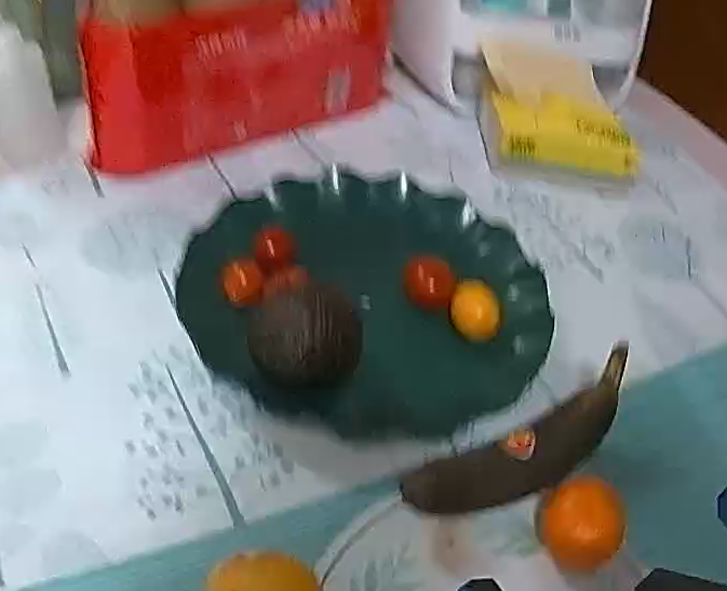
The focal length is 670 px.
range to point [562, 68]: 583 mm
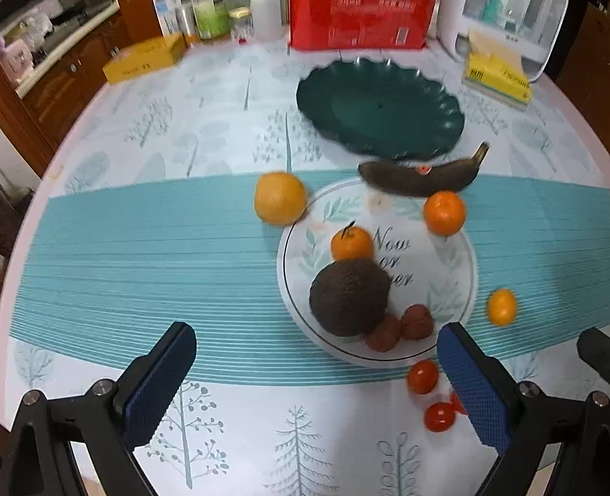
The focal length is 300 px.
range to point [232, 230]: 299 mm
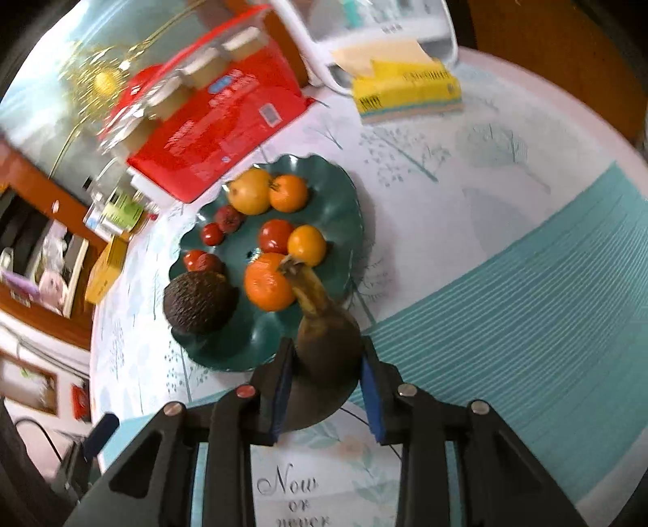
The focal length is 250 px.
range to point [474, 415]: 60 mm
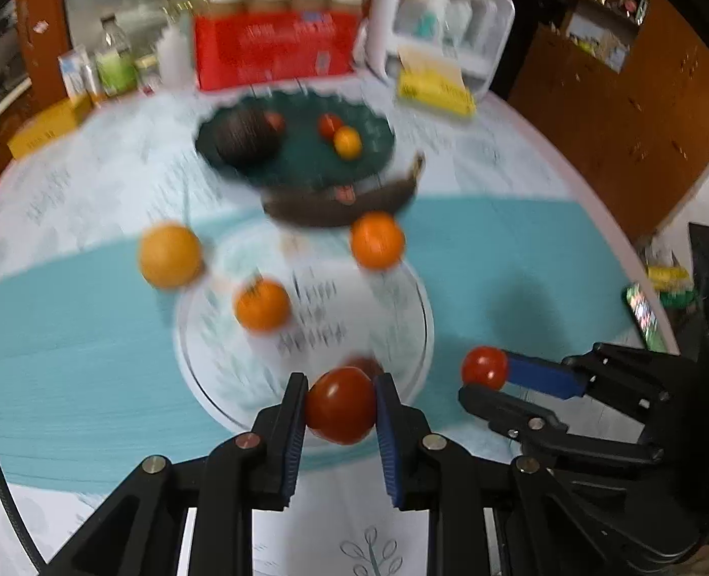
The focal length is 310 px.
range to point [417, 374]: 221 mm
